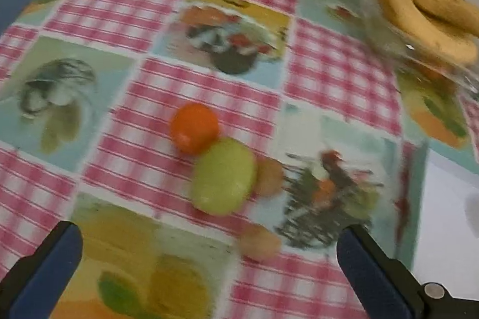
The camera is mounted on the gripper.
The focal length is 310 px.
Quick one: depth of the small orange at [195, 123]? Reply in plain English.
Answer:
Around 209 mm.
Distance of the green fruit at [225, 173] from the lens? Reply in plain English.
Answer:
It's 188 mm away.
width of the green fruit at [225, 173]? Reply in plain English.
Answer:
39 mm
